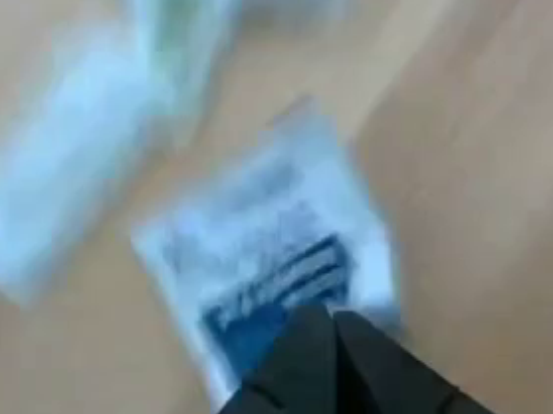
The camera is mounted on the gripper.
Question: What is the true 3D distance from the point at <296, 96> to the point at <129, 18>, in millimetres?
Answer: The actual distance between the point at <296, 96> and the point at <129, 18> is close to 40 mm.

Question: Say the depth of the point at <240, 331>. Report lengths in millimetres.
Answer: In camera coordinates, the point at <240, 331> has a depth of 144 mm.

Question: How far apart are the point at <133, 92> and the point at <478, 46> in real space, point to point, in millimetres?
Answer: In the real scene, the point at <133, 92> and the point at <478, 46> are separated by 78 mm, point to point.

Question: Quick sanity check: the point at <478, 46> more than 200 mm out from the camera? Answer yes or no.
Answer: no

Question: Would you say the point at <413, 70> lies more than 300 mm from where the camera is? Answer yes or no.
Answer: no

